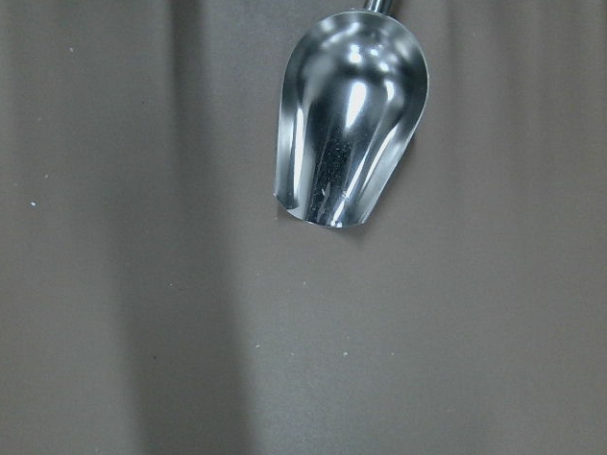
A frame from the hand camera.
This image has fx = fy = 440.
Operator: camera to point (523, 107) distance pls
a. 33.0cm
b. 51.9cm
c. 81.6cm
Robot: a
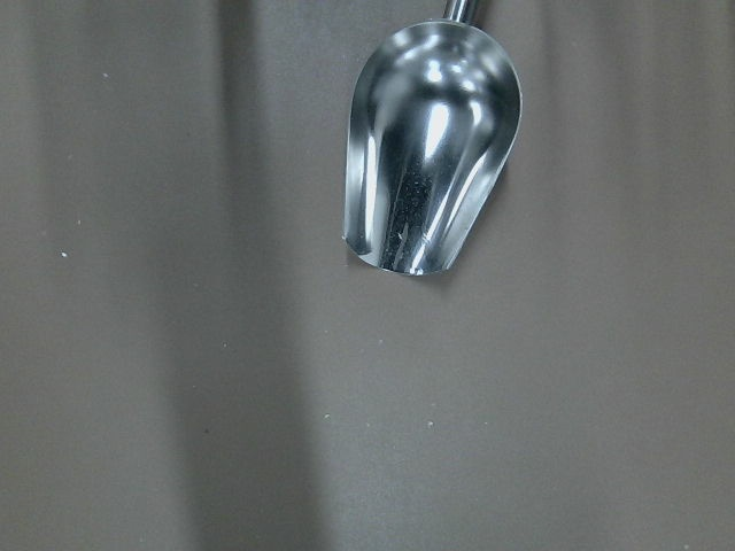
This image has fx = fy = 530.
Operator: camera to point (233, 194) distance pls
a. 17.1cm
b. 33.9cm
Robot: b
